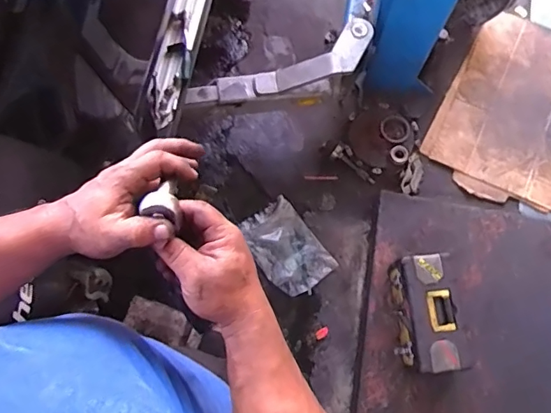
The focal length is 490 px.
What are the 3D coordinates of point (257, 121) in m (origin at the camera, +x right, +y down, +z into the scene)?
(-0.068, -0.330, 1.894)

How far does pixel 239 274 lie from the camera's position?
1.437 feet

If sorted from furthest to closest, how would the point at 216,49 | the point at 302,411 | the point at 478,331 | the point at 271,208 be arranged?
the point at 216,49, the point at 271,208, the point at 478,331, the point at 302,411

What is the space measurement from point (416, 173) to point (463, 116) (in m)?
0.33

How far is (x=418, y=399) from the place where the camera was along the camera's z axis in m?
1.52

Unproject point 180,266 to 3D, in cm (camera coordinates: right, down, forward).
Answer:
(-8.4, 5.3, 43.1)

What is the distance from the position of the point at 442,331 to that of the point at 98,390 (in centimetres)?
130.9

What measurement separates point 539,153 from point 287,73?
3.391 feet

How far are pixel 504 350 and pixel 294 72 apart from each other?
3.725 ft

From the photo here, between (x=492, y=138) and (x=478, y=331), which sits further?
(x=492, y=138)

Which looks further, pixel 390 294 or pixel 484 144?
pixel 484 144

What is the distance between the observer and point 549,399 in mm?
1530

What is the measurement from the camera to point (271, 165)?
188.1 centimetres

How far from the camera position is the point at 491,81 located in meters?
1.95

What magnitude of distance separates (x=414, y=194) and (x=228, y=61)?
91.5 cm

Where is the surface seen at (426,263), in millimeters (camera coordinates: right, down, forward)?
(464, 176, 1506)

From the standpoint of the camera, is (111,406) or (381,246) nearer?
(111,406)

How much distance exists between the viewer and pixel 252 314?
0.44m

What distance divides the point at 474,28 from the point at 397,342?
4.402 ft

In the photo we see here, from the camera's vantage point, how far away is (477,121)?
190.4cm

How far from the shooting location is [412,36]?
5.237 ft

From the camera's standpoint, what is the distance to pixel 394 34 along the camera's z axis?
62.83 inches

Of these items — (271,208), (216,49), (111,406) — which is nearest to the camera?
(111,406)
